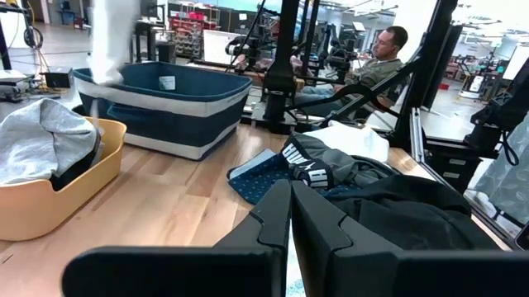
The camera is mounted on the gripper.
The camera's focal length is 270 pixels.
Q1. Suppose the photo fades out column by column, beginning on the right. Is the grey cloth at (48,136) gone before the middle of the picture?
A1. no

Q2. If this picture were projected onto a screen, which side would the grey cloth at (48,136) be on for the audience in front: right or left?
A2. left

